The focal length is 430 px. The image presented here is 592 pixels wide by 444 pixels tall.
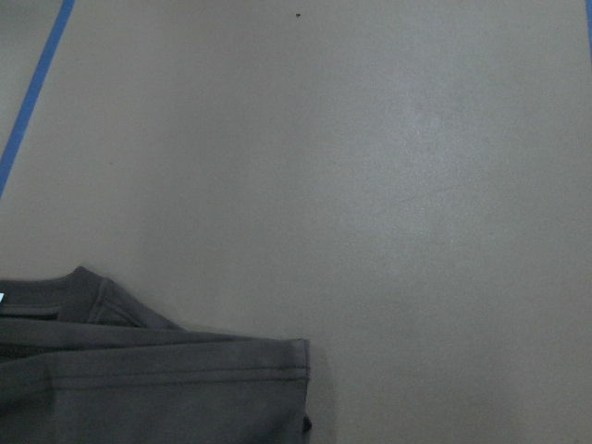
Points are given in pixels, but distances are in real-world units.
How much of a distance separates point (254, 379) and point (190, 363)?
0.038 meters

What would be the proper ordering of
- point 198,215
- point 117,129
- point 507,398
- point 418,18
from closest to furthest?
point 507,398
point 198,215
point 117,129
point 418,18

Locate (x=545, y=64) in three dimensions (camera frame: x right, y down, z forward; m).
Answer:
(0.175, -0.110, 0.300)

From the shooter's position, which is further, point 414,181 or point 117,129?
point 117,129

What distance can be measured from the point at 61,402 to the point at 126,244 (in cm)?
9.5

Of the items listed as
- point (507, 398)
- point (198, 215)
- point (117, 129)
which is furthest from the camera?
point (117, 129)

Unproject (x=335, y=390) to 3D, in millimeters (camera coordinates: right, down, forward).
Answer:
(21, 94, 236)

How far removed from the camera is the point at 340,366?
24.0 centimetres

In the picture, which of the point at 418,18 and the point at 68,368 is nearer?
the point at 68,368

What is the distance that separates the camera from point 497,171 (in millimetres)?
275

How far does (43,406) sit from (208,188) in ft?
0.514

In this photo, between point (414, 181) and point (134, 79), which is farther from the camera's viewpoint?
point (134, 79)

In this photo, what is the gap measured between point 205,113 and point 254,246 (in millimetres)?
104

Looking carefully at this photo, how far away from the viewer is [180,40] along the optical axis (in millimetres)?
322

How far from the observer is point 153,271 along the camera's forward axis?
26.3cm

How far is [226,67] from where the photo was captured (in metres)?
0.312

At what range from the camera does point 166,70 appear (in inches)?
12.35

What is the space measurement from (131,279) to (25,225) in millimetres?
83

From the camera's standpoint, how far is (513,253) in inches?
10.10

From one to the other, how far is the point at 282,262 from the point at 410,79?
15.8 cm

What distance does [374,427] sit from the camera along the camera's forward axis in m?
0.229

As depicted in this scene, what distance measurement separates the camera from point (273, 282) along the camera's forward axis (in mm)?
258

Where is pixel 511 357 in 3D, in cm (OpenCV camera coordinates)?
(11.9, 7.6, 23.7)
